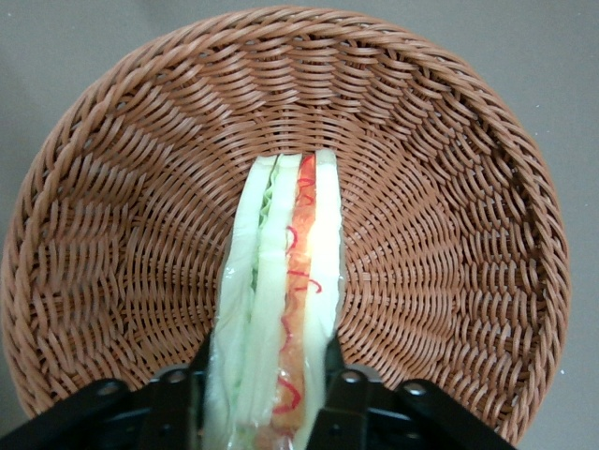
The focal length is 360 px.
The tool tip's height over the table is 77 mm.
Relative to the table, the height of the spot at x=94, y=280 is 21 mm.
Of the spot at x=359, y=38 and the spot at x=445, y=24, the spot at x=445, y=24 is lower.
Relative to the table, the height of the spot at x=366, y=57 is 44 mm.
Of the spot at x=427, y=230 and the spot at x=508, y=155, the spot at x=508, y=155 is higher.
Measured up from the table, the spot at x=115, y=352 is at 19 mm.
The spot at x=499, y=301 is 34 mm above the table.
